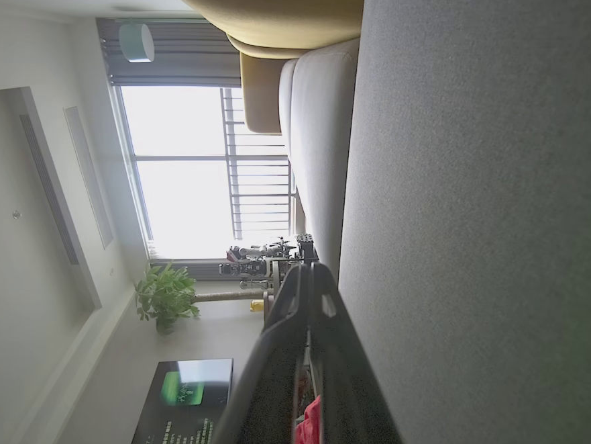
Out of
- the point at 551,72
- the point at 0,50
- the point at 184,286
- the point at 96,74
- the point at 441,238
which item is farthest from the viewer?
the point at 184,286

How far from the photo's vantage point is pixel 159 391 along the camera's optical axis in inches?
112.67

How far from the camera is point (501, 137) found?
148mm

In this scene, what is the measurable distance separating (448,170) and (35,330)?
3.540m

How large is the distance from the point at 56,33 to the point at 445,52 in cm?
375.0

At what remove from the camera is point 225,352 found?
330.3 centimetres

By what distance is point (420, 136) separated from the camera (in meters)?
0.224

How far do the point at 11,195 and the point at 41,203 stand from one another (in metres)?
0.333

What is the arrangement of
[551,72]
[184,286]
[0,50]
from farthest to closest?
1. [184,286]
2. [0,50]
3. [551,72]

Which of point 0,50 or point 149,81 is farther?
point 149,81

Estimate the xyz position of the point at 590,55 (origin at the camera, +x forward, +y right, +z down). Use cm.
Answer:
(10.6, 10.0, -5.6)

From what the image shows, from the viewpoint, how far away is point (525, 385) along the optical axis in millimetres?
149

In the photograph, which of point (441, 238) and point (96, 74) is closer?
point (441, 238)

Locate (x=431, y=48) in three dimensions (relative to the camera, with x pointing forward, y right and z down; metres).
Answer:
(0.202, 0.085, -0.108)

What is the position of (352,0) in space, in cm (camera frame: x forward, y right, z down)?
(50.6, 8.9, -34.3)

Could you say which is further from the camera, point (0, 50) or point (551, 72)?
point (0, 50)

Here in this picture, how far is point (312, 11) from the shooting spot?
20.47 inches

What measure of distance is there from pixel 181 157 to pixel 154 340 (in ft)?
6.555

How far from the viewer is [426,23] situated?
207mm

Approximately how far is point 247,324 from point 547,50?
12.227 ft

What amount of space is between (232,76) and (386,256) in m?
3.486

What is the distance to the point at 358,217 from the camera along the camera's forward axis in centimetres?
38.7

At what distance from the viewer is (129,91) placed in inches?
135.46
